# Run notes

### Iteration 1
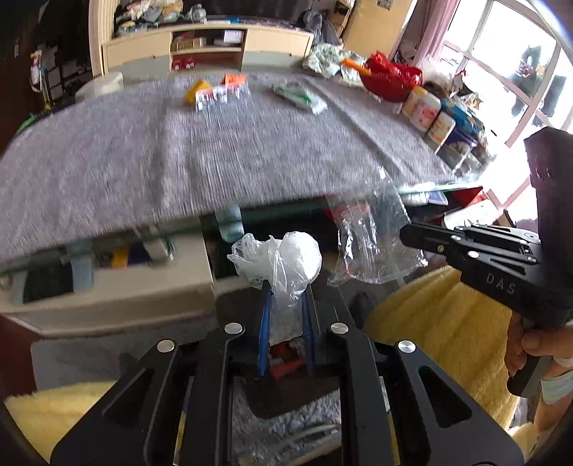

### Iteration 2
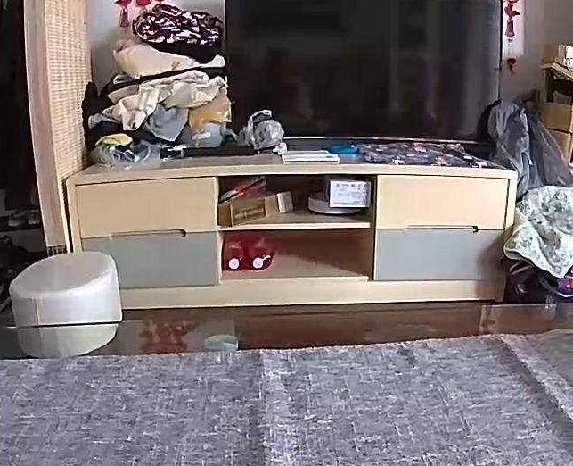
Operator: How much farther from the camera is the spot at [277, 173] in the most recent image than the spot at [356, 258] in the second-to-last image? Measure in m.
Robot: 1.682 m
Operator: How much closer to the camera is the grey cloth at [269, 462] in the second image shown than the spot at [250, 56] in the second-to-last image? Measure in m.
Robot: 0.721 m
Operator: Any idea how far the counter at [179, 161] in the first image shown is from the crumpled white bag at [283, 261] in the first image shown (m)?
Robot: ~0.175 m
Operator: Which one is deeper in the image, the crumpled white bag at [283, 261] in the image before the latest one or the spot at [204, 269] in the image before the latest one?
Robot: the spot at [204, 269] in the image before the latest one
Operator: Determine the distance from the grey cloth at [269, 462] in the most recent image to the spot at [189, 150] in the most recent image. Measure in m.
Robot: ~1.602 m
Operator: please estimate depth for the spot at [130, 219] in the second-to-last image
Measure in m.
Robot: ~0.156 m
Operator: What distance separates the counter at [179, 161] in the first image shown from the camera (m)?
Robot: ~0.206 m
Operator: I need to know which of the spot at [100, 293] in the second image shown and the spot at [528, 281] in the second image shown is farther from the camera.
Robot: the spot at [528, 281] in the second image shown
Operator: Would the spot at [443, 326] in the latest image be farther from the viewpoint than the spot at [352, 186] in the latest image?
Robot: no
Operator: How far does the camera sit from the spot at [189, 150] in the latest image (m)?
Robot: ~1.927 m
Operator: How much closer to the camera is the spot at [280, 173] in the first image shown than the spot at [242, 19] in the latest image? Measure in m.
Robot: 1.727 m
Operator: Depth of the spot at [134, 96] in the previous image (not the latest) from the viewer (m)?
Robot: ~0.285 m
